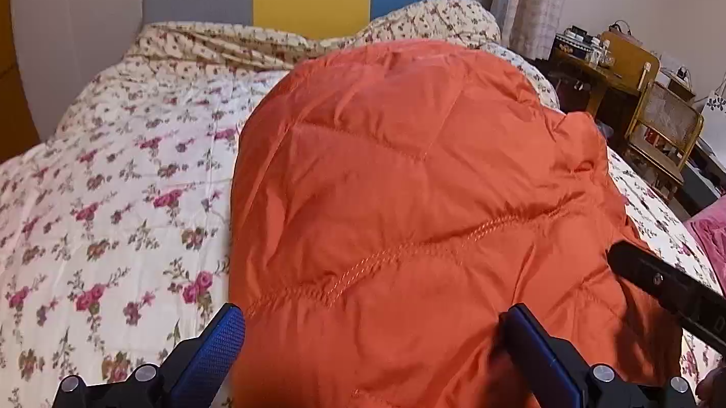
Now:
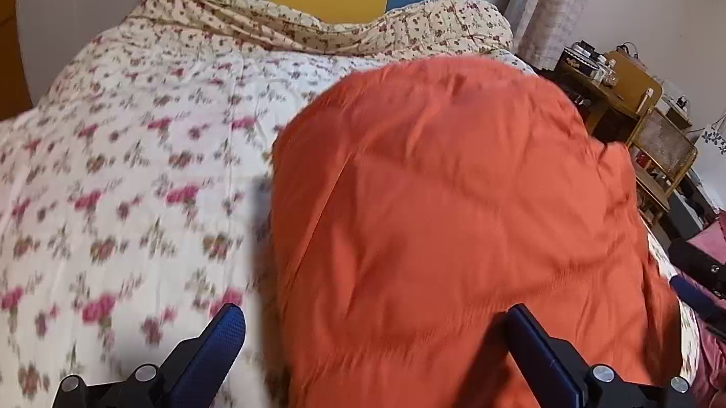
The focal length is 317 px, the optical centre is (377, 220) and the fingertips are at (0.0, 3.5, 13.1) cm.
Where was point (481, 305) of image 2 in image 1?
[399, 246]
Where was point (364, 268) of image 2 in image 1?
[290, 218]
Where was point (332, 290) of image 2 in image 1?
[262, 242]
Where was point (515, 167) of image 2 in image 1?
[442, 121]
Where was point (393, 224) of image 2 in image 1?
[318, 177]
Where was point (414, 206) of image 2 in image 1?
[338, 160]
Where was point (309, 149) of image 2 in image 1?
[258, 130]
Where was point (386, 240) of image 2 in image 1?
[310, 191]
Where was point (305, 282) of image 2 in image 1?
[245, 242]
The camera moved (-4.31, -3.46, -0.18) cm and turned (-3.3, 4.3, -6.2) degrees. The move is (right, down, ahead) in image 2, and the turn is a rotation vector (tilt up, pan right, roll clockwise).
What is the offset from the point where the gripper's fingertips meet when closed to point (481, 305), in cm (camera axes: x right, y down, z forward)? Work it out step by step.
In image 1: (399, 246)
Lens distortion: small
Without the rotation = (399, 246) rotated by (3.3, -4.3, 6.2) degrees = (373, 229)
Parallax in x = 373 - 481 = -108 px
Pixels from centre = 373 - 377 = -4 px
Depth = (focal length · move right - pixels from centre · move ahead) / parallax = (317 · (-4.31) - (-4) · (-0.18)) / (-108) = (-1366.27 - 0.72) / (-108) = -1366.99 / (-108) = 12.7 cm
Right of the camera ≈ 4.5 cm
Down from the camera ≈ 3.7 cm
Offset = (right, down, depth) - fingertips = (4.5, 3.7, 12.7) - (0.0, 3.5, 13.1) = (4.5, 0.2, -0.4) cm
Would the fingertips close on that exact spot? maybe
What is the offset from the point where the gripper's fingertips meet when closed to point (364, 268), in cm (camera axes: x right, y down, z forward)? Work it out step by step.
In image 1: (290, 218)
Lens distortion: small
Without the rotation = (290, 218) rotated by (3.3, -4.3, 6.2) degrees = (265, 189)
Parallax in x = 265 - 364 = -99 px
Pixels from centre = 265 - 377 = -112 px
Depth = (focal length · move right - pixels from centre · move ahead) / parallax = (317 · (-4.31) - (-112) · (-0.18)) / (-99) = (-1366.27 - 20.16) / (-99) = -1386.43 / (-99) = 14.0 cm
Right of the camera = (x - centre x) · depth / focal length = (364 - 377) · 14.0 / 317 = -0.6 cm
Down from the camera = (y - centre y) · depth / focal length = (268 - 220) · 14.0 / 317 = 2.1 cm
Offset = (right, down, depth) - fingertips = (-0.6, 2.1, 14.0) - (0.0, 3.5, 13.1) = (-0.6, -1.4, 0.9) cm
Would the fingertips close on that exact spot? maybe
